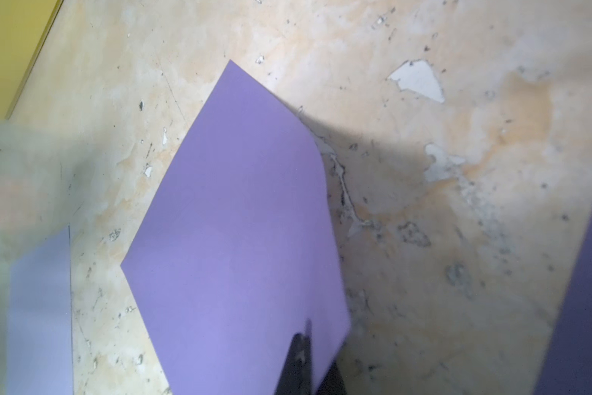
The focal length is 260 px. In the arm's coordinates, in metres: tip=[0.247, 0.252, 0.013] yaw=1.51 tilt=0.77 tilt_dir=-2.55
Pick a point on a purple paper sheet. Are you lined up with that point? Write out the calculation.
Purple paper sheet: pixel (231, 263)
Going straight down, the gripper lands at: (311, 341)
Gap right in the picture ≈ -0.039 m
Gap up in the picture ≈ 0.027 m
Picture right, in the arm's axes = (cos(yaw), sin(yaw)) = (cos(1.51), sin(1.51)) = (0.061, 0.998)
Picture up, in the arm's axes = (-sin(yaw), cos(yaw)) = (-0.998, 0.061)
Move = gap right · picture right + gap up · picture up = -0.039 · (0.061, 0.998) + 0.027 · (-0.998, 0.061) = (-0.029, -0.037) m
New position = tip + move = (0.247, 0.252) + (-0.029, -0.037) = (0.218, 0.215) m
Distance to move = √((-0.029)² + (-0.037)²) = 0.047 m
Lined up (within 0.02 m)? 0.047 ≥ 0.02, so no
